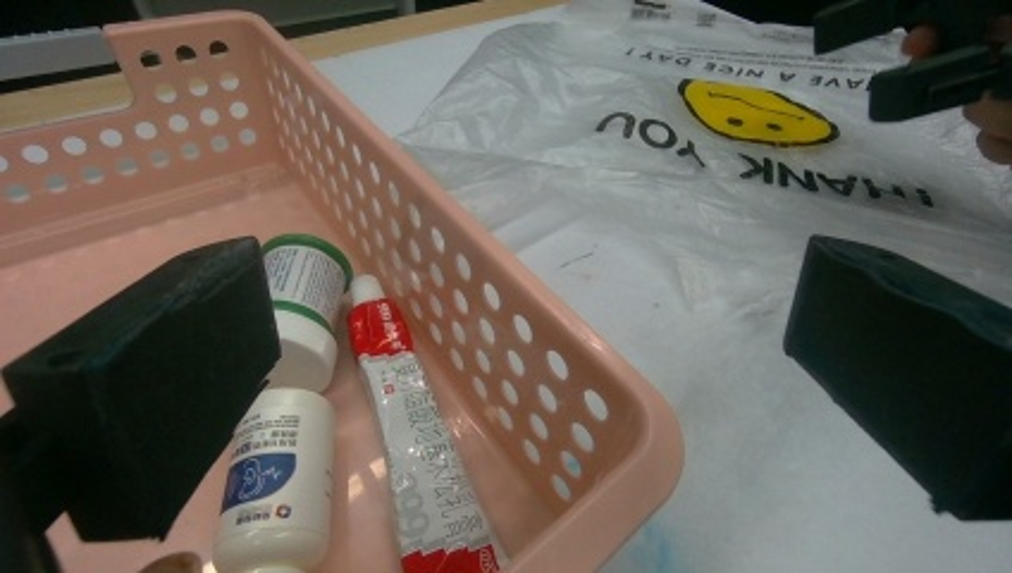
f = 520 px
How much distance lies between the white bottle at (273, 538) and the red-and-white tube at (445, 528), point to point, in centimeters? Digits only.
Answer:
5.0
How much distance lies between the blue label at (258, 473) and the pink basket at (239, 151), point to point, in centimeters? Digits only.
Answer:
20.6
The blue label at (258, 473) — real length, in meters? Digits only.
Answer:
0.020
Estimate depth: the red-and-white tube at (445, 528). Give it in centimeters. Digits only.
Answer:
16.3
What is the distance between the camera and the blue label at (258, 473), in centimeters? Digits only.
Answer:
15.1
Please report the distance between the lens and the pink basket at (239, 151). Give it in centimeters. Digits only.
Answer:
29.0
